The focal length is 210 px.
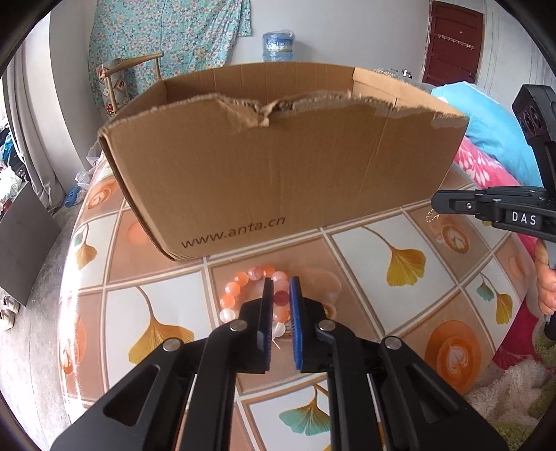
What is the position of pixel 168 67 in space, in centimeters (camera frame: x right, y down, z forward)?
(-85.8, -129.7, 111.7)

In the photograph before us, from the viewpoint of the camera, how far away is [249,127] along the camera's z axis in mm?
91

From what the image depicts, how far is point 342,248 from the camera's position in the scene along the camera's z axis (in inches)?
6.41

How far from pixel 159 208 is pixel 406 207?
0.730 feet

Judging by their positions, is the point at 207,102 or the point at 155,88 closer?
the point at 207,102

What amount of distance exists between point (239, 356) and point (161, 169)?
0.093m

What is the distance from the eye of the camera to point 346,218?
0.179 metres

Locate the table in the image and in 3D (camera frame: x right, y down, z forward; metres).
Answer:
(399, 305), at (0.088, 0.052, 0.131)

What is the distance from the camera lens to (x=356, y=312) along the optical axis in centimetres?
12.9

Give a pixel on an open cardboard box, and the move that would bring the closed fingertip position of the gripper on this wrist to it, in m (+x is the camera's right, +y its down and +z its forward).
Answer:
(278, 167), offset (0.000, -0.072, -0.015)

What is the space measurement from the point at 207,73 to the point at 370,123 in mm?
235

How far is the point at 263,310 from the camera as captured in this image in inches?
3.68

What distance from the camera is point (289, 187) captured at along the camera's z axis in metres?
0.130

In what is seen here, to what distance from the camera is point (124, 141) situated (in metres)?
0.074

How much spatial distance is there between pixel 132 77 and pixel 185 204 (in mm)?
1850

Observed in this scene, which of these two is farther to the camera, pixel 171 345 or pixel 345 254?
pixel 345 254

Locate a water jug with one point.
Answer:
(278,47)

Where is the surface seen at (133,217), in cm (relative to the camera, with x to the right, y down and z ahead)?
(-14.9, -1.7, 18.4)

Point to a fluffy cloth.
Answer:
(513, 392)

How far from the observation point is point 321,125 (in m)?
0.102

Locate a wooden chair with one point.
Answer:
(132, 62)

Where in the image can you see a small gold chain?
(432, 217)
